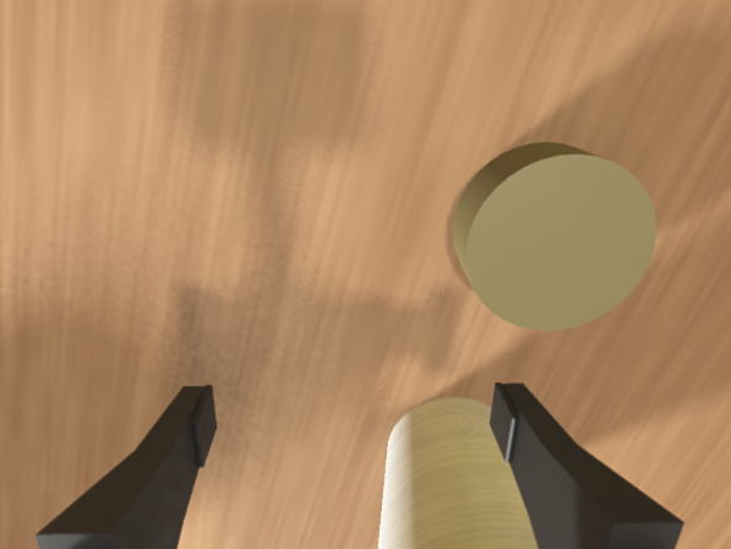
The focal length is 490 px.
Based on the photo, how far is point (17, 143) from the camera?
16.8 cm

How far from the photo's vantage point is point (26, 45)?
0.510ft

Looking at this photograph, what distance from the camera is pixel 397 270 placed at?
0.19m

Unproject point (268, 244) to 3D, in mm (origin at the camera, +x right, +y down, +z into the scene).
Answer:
(-36, -11, 183)

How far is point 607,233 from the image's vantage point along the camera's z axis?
15.7 centimetres

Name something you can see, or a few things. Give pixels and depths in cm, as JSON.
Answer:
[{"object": "cup", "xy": [451, 489], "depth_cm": 16.0}, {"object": "cylinder", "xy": [554, 235], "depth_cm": 15.7}]

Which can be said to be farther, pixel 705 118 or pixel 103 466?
pixel 103 466

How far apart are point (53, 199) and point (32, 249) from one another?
0.075 feet

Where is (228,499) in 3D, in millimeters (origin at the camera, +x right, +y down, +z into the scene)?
(-65, 106, 233)

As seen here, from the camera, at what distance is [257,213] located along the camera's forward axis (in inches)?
7.03

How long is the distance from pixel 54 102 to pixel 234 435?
148 mm

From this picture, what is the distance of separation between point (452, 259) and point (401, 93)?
0.06 meters

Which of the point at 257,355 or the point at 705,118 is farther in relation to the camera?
the point at 257,355

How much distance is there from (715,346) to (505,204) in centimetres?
12.1

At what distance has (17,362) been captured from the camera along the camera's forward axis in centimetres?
20.2

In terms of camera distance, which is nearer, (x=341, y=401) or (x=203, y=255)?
(x=203, y=255)

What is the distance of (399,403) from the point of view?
21.2 centimetres

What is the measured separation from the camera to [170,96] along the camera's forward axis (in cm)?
16.2
